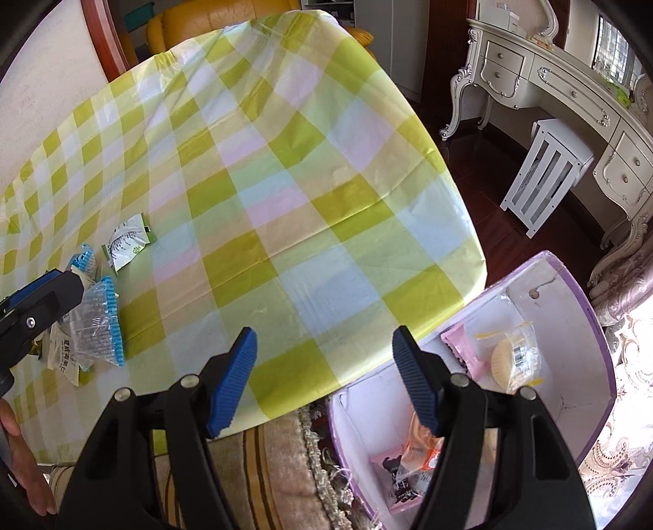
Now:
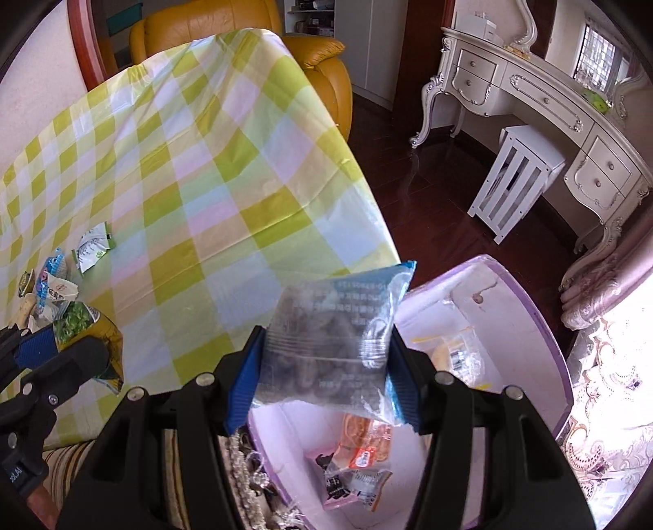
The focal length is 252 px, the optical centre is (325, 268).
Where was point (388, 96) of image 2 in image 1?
[414, 87]
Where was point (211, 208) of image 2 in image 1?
[275, 197]
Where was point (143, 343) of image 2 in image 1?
[202, 353]
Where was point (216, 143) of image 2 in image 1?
[269, 127]
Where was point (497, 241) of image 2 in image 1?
[529, 235]
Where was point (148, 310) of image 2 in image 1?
[206, 313]
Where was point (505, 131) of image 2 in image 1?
[537, 124]
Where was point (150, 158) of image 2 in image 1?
[190, 145]
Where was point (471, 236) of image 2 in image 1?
[503, 230]
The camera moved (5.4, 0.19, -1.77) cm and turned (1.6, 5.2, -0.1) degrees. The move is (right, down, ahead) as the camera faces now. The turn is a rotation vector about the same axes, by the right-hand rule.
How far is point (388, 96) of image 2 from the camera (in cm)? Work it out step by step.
Match in image 1: (414, 87)
Lens distortion: too large to triangulate
Depth ≈ 150.5 cm
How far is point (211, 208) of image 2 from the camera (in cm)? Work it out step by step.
Match in image 1: (275, 197)
Lens distortion: too large to triangulate
Depth ≈ 24.9 cm
